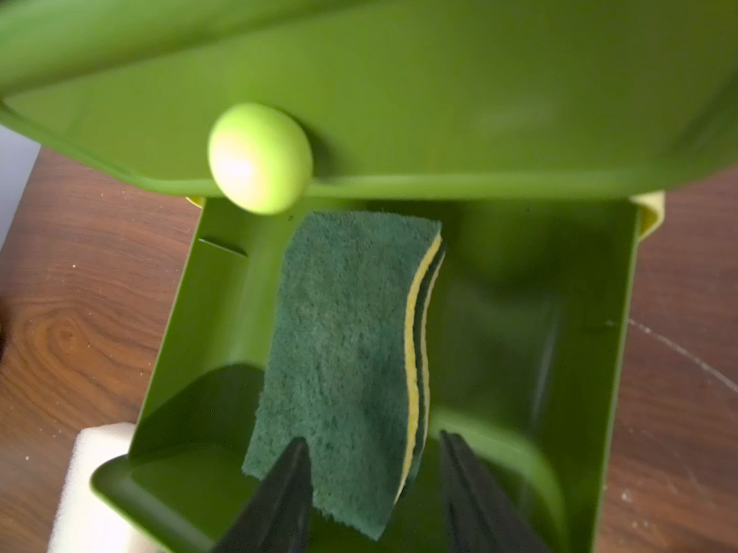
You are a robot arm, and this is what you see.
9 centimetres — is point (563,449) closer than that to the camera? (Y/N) N
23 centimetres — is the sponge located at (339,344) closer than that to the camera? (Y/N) Y
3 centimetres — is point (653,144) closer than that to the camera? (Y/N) N
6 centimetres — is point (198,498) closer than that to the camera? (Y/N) N
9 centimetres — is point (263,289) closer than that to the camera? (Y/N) N
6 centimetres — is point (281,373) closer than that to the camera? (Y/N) N
